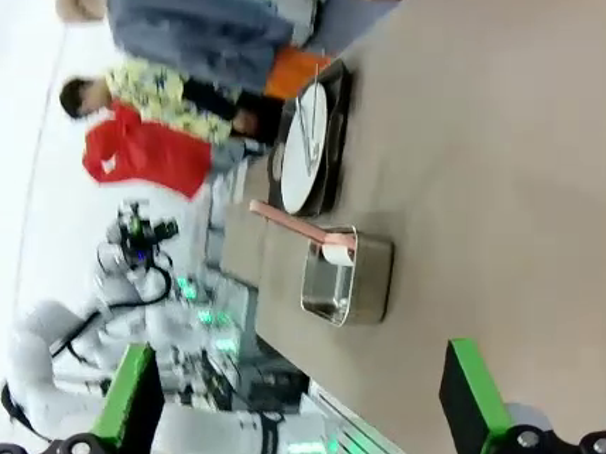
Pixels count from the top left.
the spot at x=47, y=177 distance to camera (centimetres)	405
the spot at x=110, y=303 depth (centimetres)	123
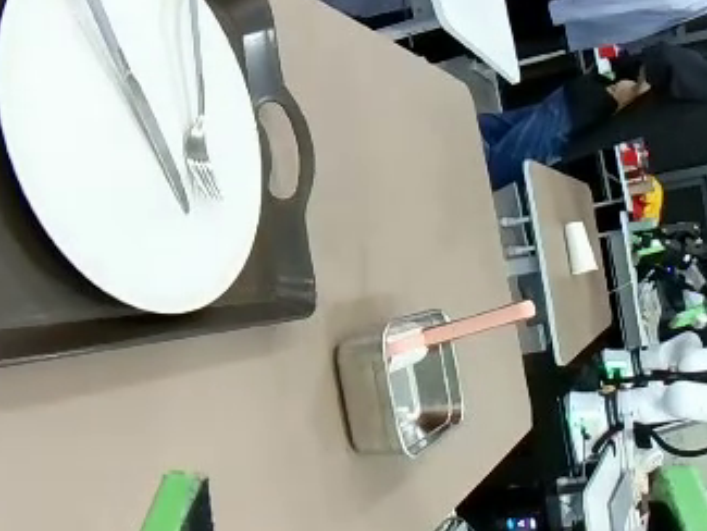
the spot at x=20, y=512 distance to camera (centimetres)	38
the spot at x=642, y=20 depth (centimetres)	268
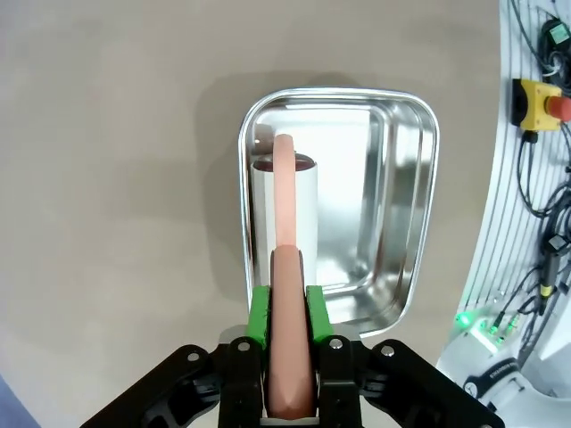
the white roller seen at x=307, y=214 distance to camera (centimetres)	20
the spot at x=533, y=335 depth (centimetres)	68
